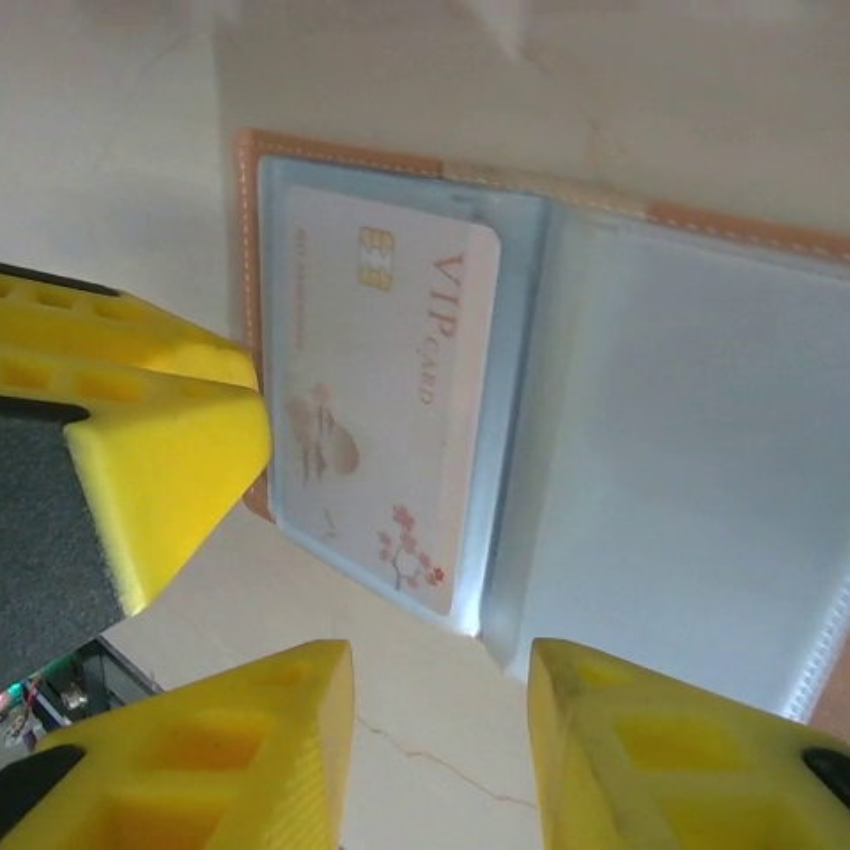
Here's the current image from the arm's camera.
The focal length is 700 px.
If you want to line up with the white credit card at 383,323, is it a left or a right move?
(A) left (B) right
(A) left
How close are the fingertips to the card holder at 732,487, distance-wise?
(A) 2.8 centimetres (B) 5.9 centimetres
(B) 5.9 centimetres
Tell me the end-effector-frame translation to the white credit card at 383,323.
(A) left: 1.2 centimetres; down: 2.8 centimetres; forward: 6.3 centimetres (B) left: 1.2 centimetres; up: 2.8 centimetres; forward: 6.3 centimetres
(B) left: 1.2 centimetres; up: 2.8 centimetres; forward: 6.3 centimetres
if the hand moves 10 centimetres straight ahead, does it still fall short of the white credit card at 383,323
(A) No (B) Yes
(A) No
